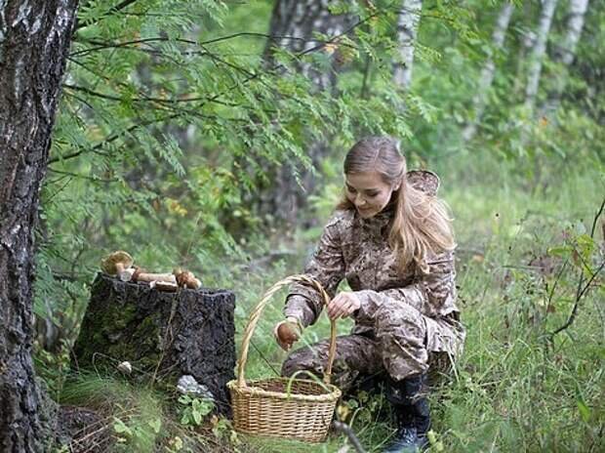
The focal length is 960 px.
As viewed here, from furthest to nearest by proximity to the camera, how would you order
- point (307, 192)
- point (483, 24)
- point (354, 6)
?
point (483, 24) > point (307, 192) > point (354, 6)

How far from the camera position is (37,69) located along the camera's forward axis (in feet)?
10.2

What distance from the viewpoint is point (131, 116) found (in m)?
4.47

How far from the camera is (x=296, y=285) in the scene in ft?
13.6

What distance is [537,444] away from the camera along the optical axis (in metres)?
3.42

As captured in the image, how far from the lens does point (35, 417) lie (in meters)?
3.20

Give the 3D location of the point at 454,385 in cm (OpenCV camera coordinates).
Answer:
(66, 69, 417)

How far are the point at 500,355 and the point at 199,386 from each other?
4.47 ft

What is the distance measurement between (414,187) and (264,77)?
33.7 inches

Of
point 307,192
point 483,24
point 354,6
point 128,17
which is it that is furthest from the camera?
point 483,24

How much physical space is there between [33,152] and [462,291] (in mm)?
3194

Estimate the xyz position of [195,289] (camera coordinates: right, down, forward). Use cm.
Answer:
(-44, 26, 398)

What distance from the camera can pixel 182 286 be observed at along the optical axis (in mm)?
3969

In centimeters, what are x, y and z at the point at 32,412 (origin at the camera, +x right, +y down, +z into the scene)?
(-89, 62, 318)

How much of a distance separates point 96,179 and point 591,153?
7291 mm

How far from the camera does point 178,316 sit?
153 inches

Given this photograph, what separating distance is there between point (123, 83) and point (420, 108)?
159 cm

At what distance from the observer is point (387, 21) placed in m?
4.52

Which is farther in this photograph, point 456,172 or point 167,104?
point 456,172

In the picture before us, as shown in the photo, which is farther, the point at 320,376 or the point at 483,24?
the point at 483,24

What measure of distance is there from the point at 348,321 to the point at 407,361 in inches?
79.9

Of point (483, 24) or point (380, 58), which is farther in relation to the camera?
point (483, 24)

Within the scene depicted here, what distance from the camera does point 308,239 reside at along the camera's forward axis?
8.02 metres
